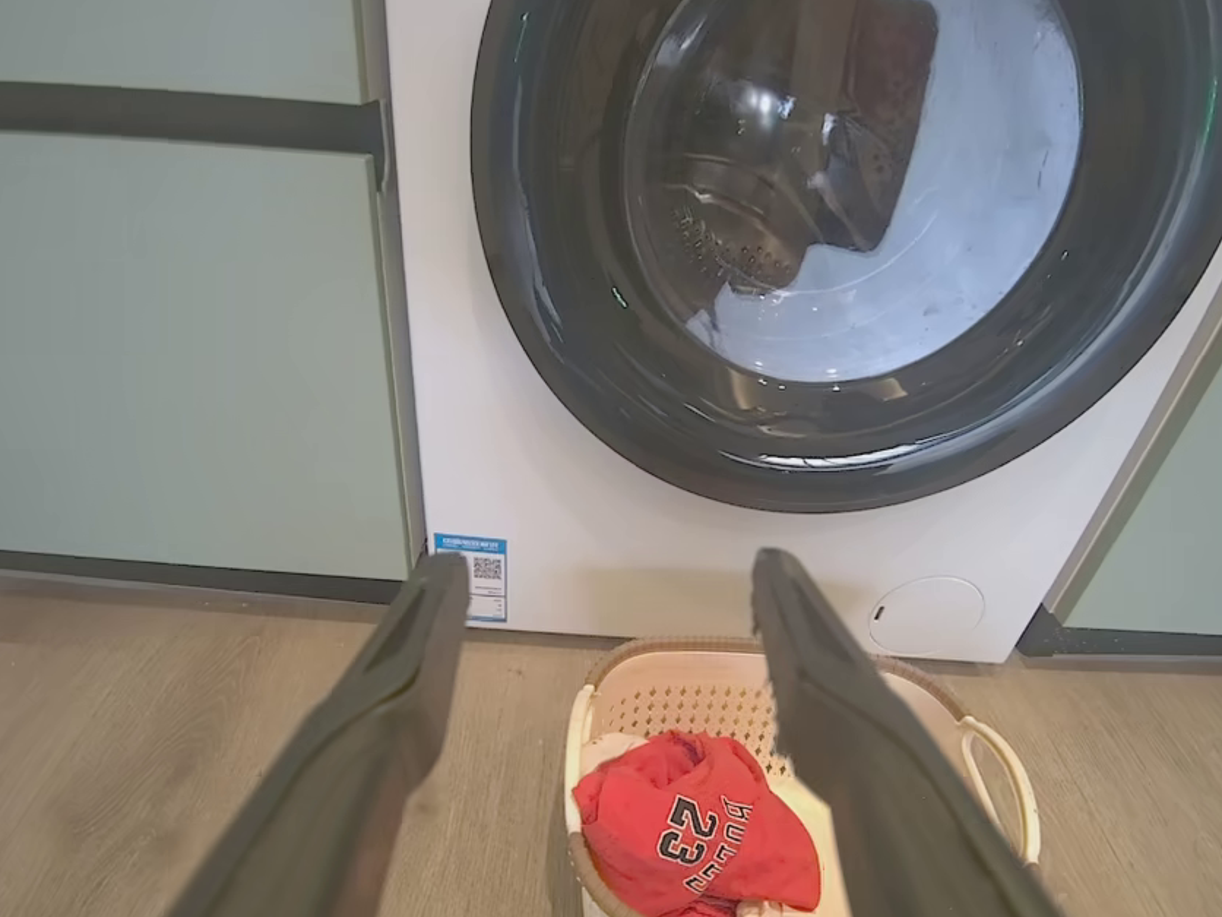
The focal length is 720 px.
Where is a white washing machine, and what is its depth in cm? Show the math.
Position in the image: (828, 220)
Edges: (408, 321), (1200, 321)
Apparent size = 1200 - 408 = 792 px
True size ≈ 59.8 cm
Depth = focal length * true size / apparent size = 720 * 59.8 / 792 = 54.4 cm
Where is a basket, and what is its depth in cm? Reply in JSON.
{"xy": [671, 685], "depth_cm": 58.8}
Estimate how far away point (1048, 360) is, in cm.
51.5
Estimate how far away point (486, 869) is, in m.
0.563
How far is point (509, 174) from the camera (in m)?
0.455
